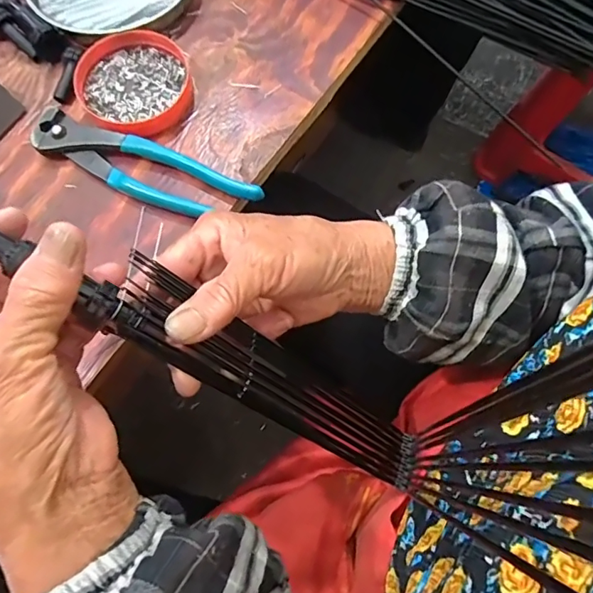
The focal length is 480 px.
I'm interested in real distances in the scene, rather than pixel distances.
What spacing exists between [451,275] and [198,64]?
250 mm

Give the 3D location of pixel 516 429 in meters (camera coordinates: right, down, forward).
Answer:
(0.111, 0.067, 0.245)

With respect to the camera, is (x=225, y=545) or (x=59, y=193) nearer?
(x=225, y=545)

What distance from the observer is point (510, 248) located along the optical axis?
0.875 feet

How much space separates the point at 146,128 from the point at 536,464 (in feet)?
1.030

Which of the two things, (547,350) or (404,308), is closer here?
(547,350)

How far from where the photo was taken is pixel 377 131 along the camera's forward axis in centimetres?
124.0

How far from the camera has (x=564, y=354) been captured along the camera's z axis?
9.41 inches

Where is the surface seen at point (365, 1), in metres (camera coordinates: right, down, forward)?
(0.055, -0.236, 0.386)

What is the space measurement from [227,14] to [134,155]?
0.477 ft

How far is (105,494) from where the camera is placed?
19.7cm

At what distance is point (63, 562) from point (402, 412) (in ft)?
1.029

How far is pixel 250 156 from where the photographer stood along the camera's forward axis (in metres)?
0.343

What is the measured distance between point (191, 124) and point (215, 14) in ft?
0.342

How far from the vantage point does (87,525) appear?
0.612ft

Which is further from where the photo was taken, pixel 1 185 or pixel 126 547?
pixel 1 185

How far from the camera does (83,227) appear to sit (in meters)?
0.327

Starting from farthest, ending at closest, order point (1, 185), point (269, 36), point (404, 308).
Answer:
point (269, 36) > point (1, 185) > point (404, 308)

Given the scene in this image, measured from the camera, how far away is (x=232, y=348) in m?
0.261

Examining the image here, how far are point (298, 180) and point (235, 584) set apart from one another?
1.293ft

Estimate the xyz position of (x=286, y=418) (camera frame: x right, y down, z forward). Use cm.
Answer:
(-0.5, 7.0, 27.7)

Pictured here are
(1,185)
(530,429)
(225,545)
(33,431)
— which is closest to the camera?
(33,431)

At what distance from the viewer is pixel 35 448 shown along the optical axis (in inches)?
6.86
